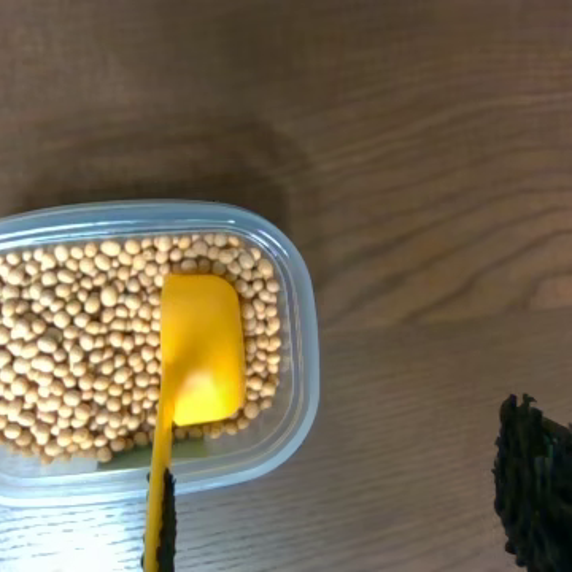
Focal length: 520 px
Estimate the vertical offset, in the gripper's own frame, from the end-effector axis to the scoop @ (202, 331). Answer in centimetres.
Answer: 3.4 centimeters down.
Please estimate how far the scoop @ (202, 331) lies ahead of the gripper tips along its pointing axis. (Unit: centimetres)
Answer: About 11.1 centimeters.
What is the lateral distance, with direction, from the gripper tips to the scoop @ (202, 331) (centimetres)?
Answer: 0.8 centimeters left.
